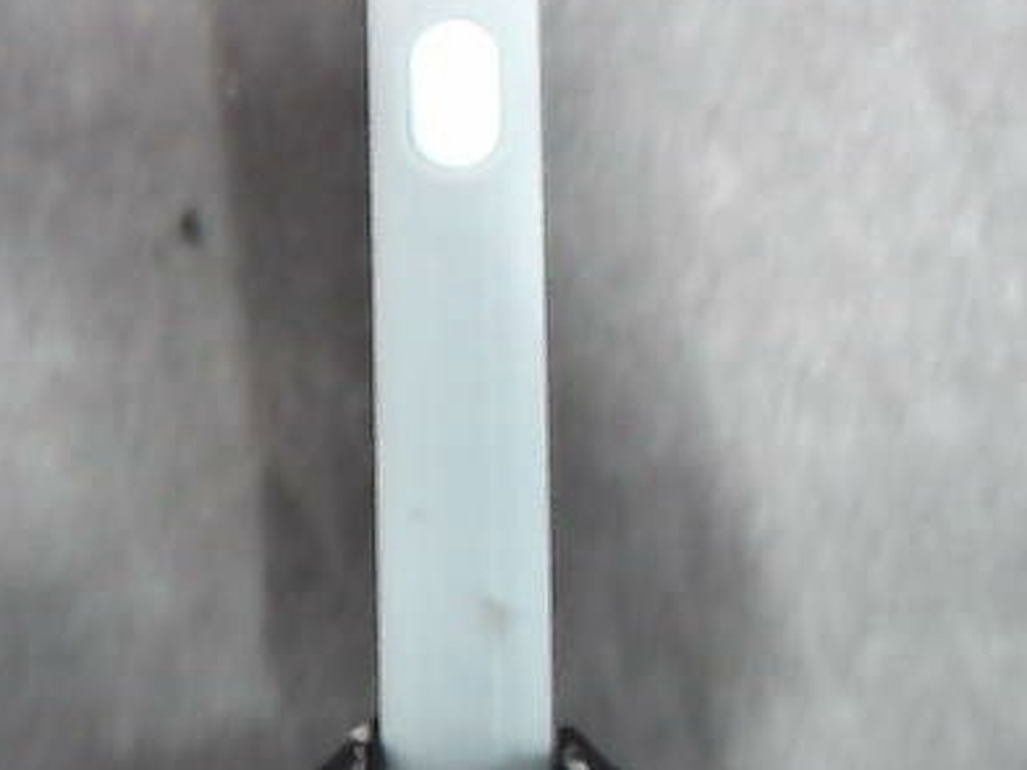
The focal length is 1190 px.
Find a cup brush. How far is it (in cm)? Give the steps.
Location: (459, 422)
Edges: (377, 525), (547, 523)
Size in the image = √((547 − 377)² + (525 − 523)²) = 170 px
Actual size ≈ 1.7 cm
Depth = focal length × actual size / size in the image = 1190 × 1.7 / 170 = 11.9 cm
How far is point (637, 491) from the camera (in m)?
0.14
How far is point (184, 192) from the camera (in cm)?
14.2
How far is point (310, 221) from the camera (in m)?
0.14
